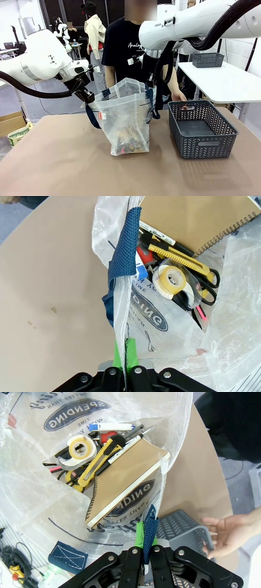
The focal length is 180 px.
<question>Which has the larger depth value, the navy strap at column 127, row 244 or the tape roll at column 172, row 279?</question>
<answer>the tape roll</answer>
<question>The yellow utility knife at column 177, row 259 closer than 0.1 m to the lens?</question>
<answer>no</answer>
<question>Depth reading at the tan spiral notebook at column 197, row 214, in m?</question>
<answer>0.167 m</answer>
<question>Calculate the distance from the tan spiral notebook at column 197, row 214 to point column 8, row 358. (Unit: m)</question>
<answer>0.421 m</answer>
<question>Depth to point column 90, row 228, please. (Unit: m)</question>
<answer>0.355 m</answer>
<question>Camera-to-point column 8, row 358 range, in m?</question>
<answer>0.318 m</answer>
